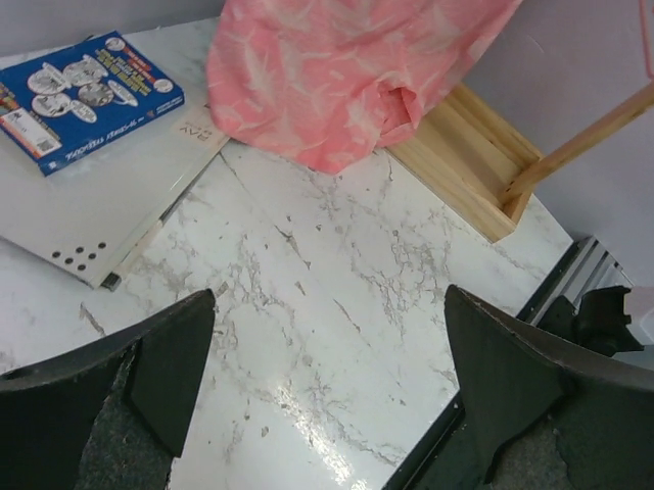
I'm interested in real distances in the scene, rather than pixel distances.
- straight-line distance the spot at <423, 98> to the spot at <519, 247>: 32 cm.
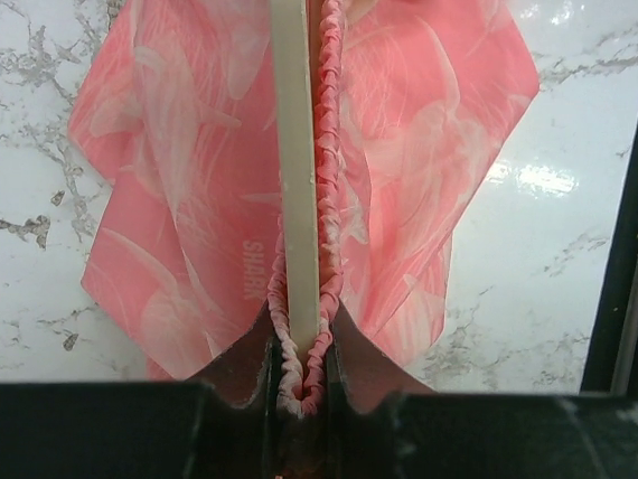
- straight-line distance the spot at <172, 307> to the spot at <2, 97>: 16 cm.
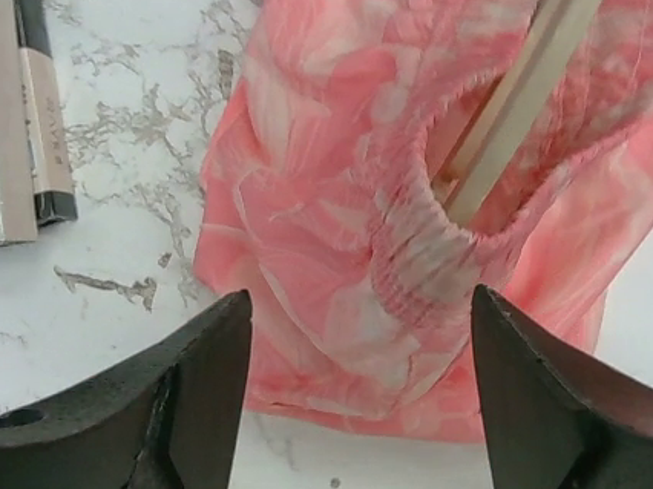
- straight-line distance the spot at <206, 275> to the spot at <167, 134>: 9 cm.
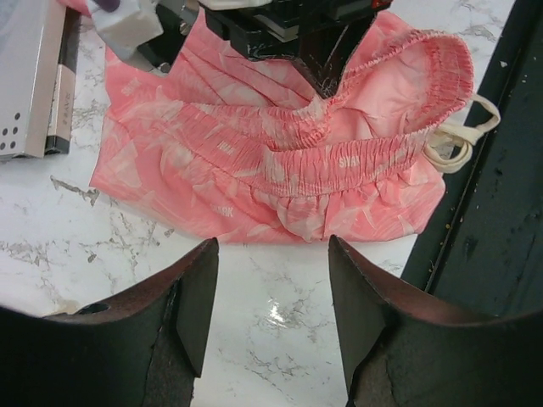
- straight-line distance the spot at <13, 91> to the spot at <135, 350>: 39 cm.
